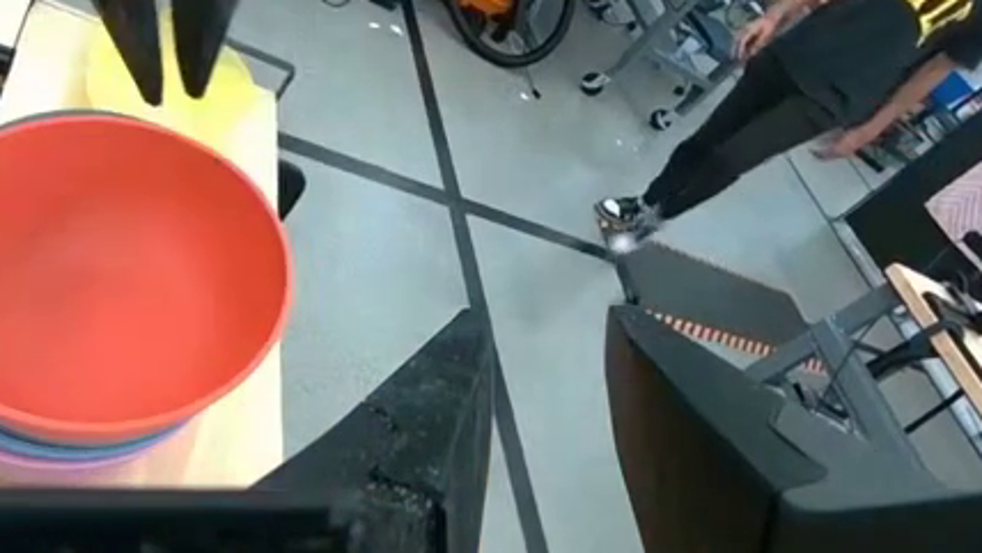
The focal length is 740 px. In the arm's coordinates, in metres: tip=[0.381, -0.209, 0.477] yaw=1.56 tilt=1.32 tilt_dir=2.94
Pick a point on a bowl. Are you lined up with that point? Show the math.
Bowl: at (90, 271)
Going straight down, the gripper lands: below the picture
Gap right in the picture: about -0.060 m
Gap up in the picture: about 0.182 m
Picture right, in the arm's axes = (cos(yaw), sin(yaw)) = (cos(1.56), sin(1.56)) = (0.011, 1.000)
Picture up, in the arm's axes = (-sin(yaw), cos(yaw)) = (-1.000, 0.011)
Move = gap right * picture right + gap up * picture up = -0.060 * (0.011, 1.000) + 0.182 * (-1.000, 0.011) = (-0.183, -0.058) m
New position = tip + move = (0.381, -0.209) + (-0.183, -0.058) = (0.198, -0.267) m
Length of the move = sqrt((-0.183)^2 + (-0.058)^2) = 0.192 m
Lined up (within 0.02 m)? 0.192 >= 0.02, so no
